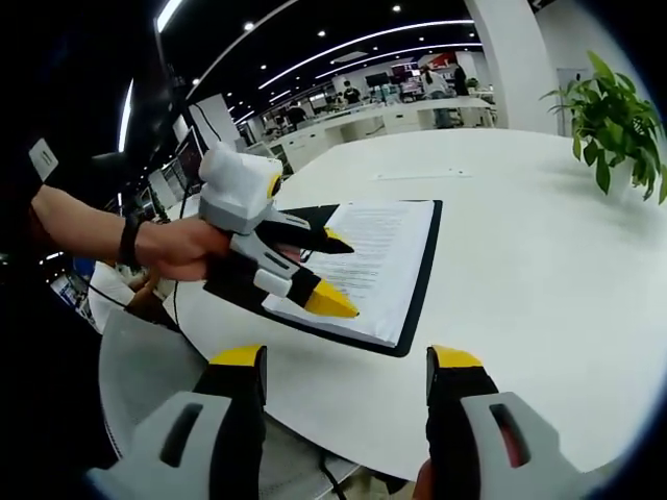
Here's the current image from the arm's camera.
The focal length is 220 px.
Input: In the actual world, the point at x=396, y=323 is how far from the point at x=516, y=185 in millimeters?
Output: 423
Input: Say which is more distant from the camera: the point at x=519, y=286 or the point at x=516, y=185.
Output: point at x=516, y=185
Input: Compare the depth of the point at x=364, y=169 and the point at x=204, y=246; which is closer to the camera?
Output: point at x=204, y=246
